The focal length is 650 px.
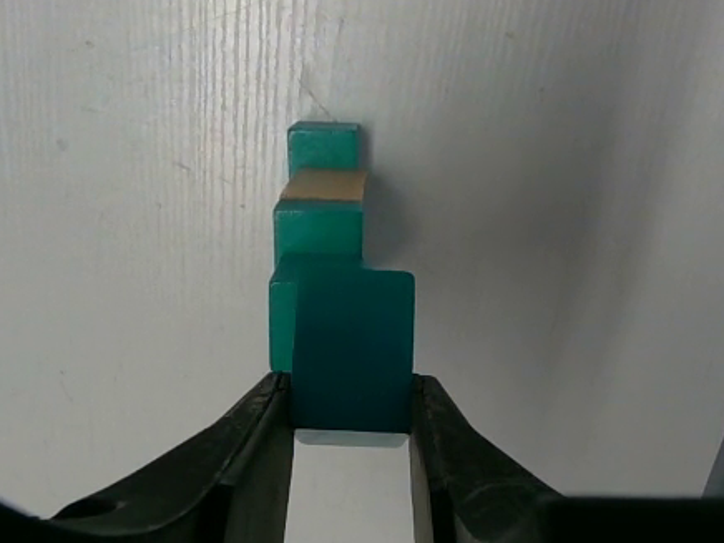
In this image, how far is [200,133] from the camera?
0.263 metres

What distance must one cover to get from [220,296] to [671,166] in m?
0.194

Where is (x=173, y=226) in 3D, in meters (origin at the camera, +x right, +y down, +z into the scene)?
(-0.078, -0.018, 0.275)

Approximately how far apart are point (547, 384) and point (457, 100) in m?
0.132

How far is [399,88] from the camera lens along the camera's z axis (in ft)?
0.834

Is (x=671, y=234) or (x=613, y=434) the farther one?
(x=613, y=434)

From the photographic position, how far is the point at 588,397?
29.5cm

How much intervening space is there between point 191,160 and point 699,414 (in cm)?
25.4

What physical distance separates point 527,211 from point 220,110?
0.129 meters

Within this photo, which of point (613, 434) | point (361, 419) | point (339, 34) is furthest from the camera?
point (613, 434)

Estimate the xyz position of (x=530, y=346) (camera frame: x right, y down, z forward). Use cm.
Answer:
(7.5, 3.3, 28.7)

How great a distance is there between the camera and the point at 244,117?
0.853 feet

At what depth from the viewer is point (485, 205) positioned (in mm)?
268

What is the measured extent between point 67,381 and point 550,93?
9.63 inches

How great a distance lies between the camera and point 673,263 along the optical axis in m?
0.273

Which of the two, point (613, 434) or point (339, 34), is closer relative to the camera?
point (339, 34)

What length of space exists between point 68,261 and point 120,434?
0.286ft

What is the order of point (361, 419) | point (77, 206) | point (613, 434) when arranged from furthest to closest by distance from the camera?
point (613, 434) > point (77, 206) > point (361, 419)

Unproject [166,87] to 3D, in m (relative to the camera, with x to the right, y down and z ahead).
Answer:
(-0.075, -0.071, 0.258)

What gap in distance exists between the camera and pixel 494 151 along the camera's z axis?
26.0cm

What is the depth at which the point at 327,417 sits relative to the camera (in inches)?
5.49

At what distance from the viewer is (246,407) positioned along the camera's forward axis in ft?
0.386
